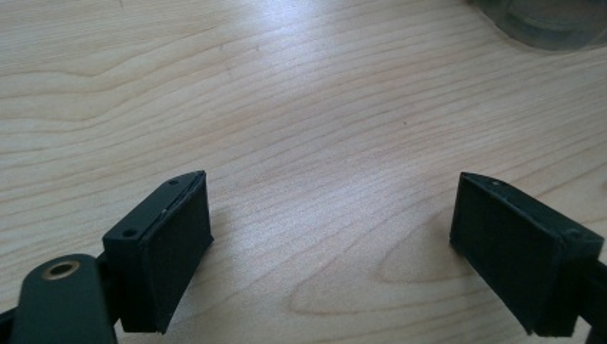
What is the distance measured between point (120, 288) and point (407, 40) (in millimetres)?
149

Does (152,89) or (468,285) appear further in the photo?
(152,89)

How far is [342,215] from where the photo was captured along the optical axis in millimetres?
106

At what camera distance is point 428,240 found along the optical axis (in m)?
0.102

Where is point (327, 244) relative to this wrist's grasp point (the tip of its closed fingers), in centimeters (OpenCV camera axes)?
(-0.2, 1.6, -1.2)

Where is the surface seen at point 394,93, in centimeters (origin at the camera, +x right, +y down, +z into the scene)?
(3.9, -3.3, 13.2)

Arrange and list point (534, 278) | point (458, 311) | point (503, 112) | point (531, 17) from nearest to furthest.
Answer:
point (534, 278)
point (458, 311)
point (503, 112)
point (531, 17)

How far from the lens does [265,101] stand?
13.0 cm

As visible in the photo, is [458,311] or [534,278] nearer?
[534,278]

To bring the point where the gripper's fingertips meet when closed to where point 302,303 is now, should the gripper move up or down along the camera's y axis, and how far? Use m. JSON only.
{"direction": "down", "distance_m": 0.032}

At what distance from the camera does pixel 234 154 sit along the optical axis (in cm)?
11.8

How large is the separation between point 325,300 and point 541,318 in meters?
0.052

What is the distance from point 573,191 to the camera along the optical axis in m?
0.110

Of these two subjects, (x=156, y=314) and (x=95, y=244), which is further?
(x=95, y=244)

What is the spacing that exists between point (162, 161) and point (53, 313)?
7.3cm

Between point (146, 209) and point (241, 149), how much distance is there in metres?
0.053

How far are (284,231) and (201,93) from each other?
7.1 cm

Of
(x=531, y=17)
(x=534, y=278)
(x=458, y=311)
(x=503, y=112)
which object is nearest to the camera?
(x=534, y=278)

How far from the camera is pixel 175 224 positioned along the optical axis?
71 mm

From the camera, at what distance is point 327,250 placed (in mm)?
100

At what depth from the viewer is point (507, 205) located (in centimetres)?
7.0

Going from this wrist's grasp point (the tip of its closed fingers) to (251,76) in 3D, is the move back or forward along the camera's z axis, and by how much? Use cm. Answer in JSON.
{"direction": "forward", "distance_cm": 2.3}

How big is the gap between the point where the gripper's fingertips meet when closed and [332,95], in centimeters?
4.4

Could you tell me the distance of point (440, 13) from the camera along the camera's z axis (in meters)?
0.157

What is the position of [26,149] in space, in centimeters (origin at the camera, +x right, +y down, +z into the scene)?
(-10.6, -0.9, 11.8)

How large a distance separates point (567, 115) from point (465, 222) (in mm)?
86

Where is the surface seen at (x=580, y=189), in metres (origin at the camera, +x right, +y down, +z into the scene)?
(0.099, 0.006, 0.110)
